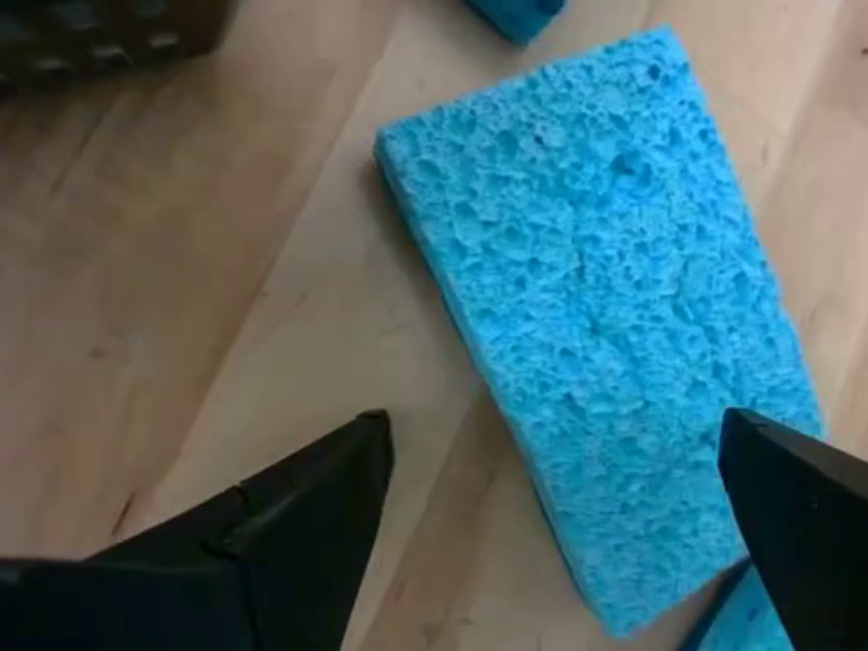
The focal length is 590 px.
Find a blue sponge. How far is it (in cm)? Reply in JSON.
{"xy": [608, 326], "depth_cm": 10.0}
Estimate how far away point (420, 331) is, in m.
0.098
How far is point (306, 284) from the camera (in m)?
0.091
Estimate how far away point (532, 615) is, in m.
0.109
